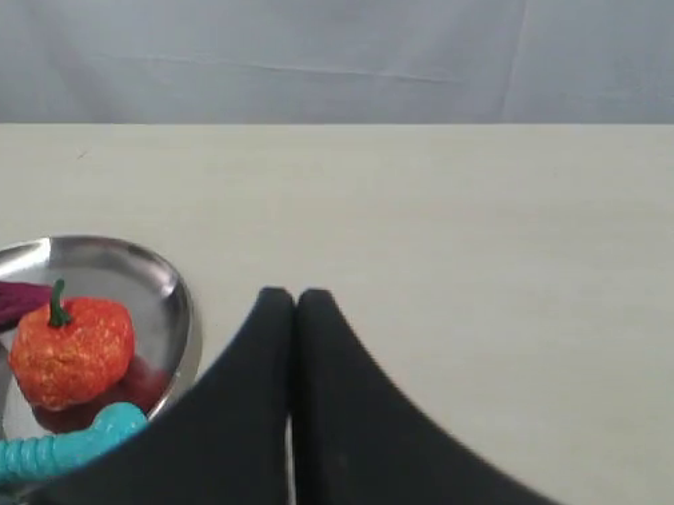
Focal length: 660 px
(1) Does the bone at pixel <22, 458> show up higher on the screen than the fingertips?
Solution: nope
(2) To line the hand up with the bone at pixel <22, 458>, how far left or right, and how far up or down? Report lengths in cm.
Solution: 14.5 cm left and 21.0 cm down
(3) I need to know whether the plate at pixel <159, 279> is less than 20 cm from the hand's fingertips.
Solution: nope
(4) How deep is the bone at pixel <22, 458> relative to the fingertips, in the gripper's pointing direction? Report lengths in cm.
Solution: 19.6 cm
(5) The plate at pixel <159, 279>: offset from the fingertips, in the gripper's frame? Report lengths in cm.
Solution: 9.4 cm left, 19.3 cm down and 36.6 cm forward
